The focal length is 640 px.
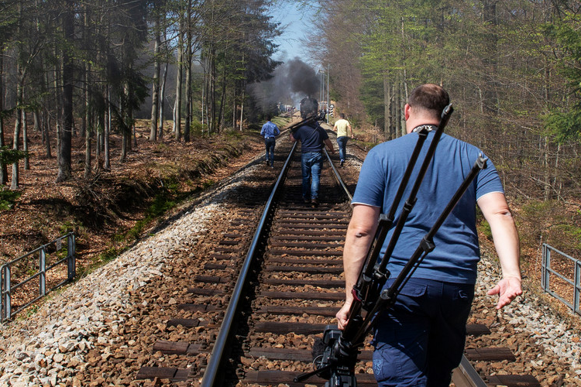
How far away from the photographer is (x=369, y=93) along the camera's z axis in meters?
44.9

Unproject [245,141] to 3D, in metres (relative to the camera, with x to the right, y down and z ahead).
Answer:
(-2.88, -3.51, 41.57)

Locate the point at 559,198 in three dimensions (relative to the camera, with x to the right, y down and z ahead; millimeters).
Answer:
(6725, 93, 15761)

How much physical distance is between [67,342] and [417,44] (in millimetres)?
18737

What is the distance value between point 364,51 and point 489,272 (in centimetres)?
2403

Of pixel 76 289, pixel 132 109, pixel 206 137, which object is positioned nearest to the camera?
pixel 76 289

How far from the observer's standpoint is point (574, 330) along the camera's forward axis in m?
6.50

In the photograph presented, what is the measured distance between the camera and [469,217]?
10.3 feet

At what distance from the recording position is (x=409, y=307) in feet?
9.95

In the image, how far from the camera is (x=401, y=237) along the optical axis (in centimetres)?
316

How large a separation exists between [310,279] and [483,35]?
10290mm

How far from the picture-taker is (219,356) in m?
5.10

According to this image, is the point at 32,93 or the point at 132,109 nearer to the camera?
the point at 32,93

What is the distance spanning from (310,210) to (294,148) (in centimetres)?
1485

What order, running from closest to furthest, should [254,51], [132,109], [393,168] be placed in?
[393,168]
[132,109]
[254,51]

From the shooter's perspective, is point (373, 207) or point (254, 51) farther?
point (254, 51)

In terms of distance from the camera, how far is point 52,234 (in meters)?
15.8

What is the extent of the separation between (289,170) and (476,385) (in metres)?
16.2

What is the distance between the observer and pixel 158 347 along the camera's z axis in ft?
18.8

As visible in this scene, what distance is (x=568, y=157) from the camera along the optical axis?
54.4 ft

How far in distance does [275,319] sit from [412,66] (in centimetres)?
1590

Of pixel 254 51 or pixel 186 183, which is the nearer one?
pixel 186 183

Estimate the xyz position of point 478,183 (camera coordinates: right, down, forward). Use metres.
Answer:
(0.92, -0.05, 3.09)
